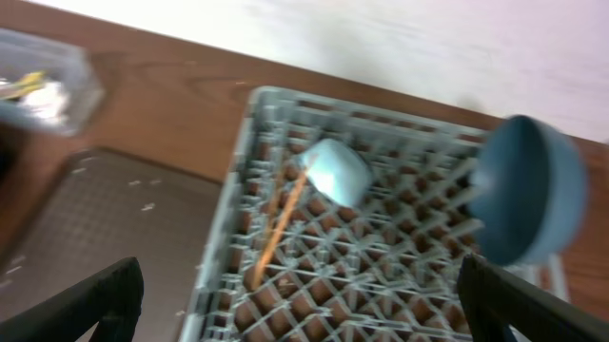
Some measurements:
camera depth of the surface at 442,79: 609 mm
spatial distance the surface at 106,20 to the surface at 525,44: 820 mm
camera depth of the surface at 421,19: 510 mm
range to the surface at 525,44: 508 mm
